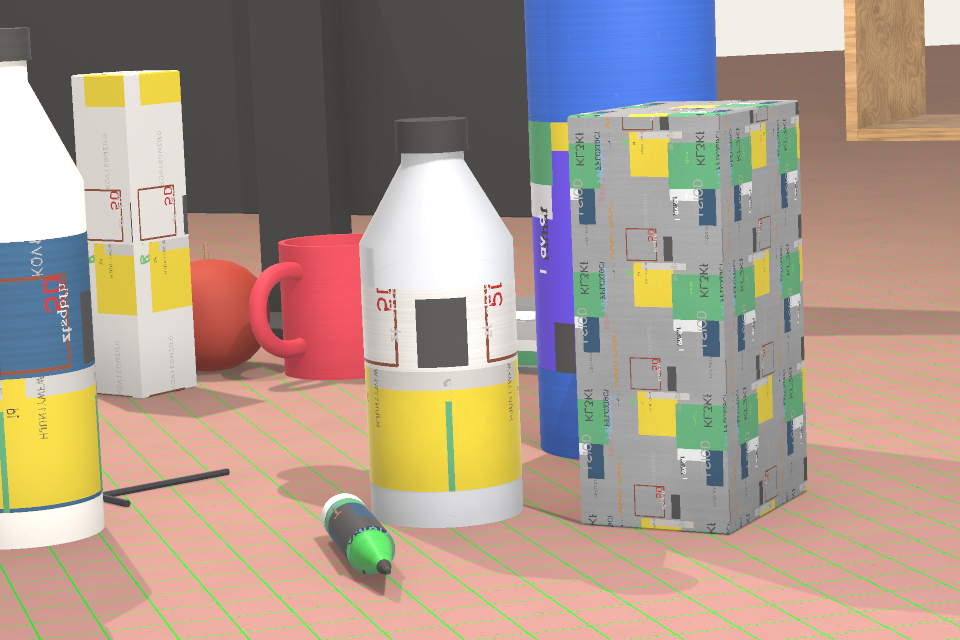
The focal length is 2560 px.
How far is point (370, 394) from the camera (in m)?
1.05
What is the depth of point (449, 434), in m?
1.04
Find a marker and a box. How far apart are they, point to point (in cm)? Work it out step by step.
Marker: at (358, 534), depth: about 96.4 cm
Box: at (688, 313), depth: about 100.3 cm
Offset across the image: about 15.3 cm
Depth offset = 100.3 - 96.4 = 3.9 cm
Distance = sqrt(offset across the image^2 + depth offset^2) = sqrt(15.3^2 + 3.9^2) = 15.8 cm
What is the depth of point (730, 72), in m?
5.21
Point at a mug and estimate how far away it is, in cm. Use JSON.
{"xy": [314, 307], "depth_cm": 143.4}
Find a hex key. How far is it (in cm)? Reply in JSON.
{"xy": [158, 484], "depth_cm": 114.8}
